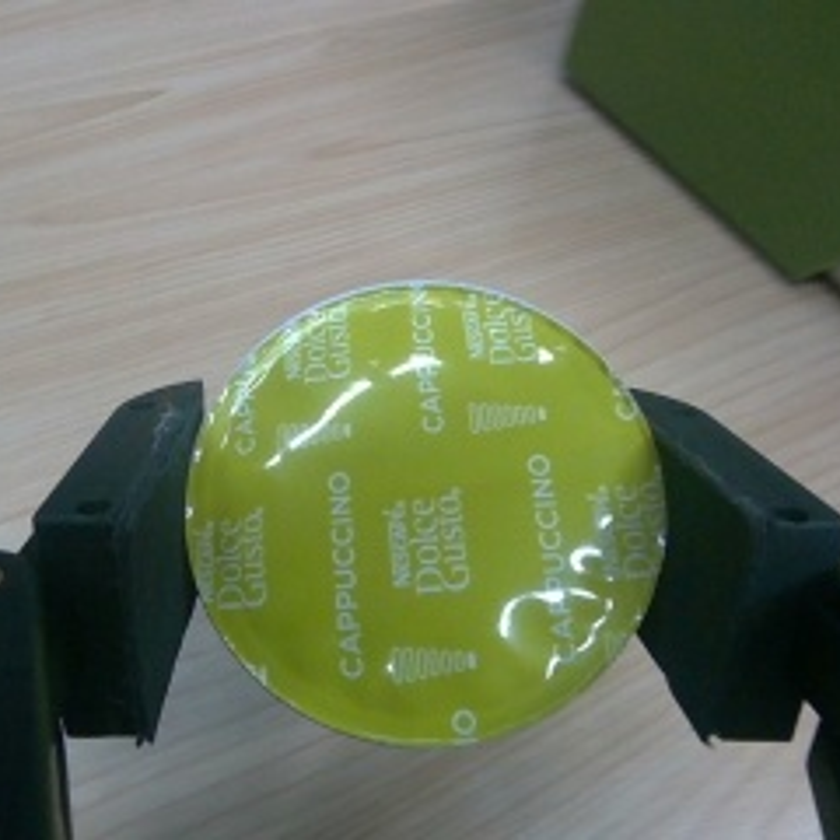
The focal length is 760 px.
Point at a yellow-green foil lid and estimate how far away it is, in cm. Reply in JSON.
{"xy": [428, 477], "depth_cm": 7.5}
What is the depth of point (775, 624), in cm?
7.1
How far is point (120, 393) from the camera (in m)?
0.194
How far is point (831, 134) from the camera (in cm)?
19.8
